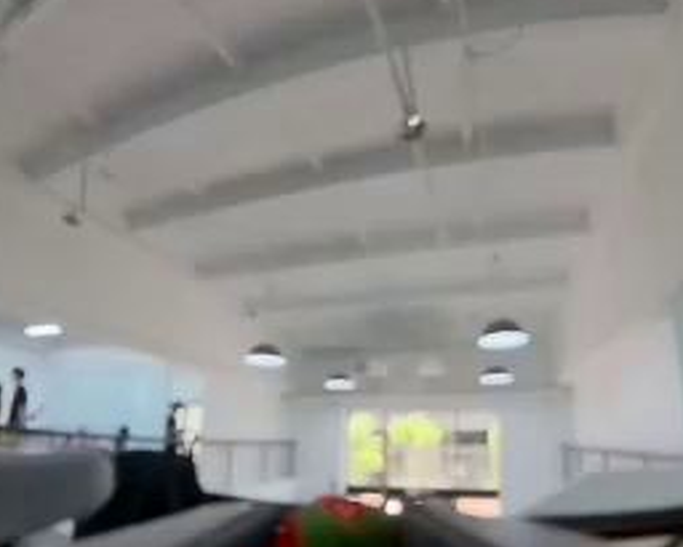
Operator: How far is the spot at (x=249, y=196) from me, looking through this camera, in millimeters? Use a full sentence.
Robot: In camera coordinates, the spot at (x=249, y=196) has a depth of 4532 mm.
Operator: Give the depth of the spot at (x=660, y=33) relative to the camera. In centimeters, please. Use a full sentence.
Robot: The range from the camera to the spot at (x=660, y=33) is 230.5 cm.
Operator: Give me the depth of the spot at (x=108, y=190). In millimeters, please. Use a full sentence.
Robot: Along the camera's viewing axis, the spot at (x=108, y=190) is 4525 mm out.
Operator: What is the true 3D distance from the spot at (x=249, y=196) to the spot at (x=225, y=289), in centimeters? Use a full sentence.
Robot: As the crow flies, the spot at (x=249, y=196) to the spot at (x=225, y=289) is 245.4 cm.
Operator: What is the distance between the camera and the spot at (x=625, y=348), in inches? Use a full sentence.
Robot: In this image, the depth of the spot at (x=625, y=348) is roughly 160.6 in.
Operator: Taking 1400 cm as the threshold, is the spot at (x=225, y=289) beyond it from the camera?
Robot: No.
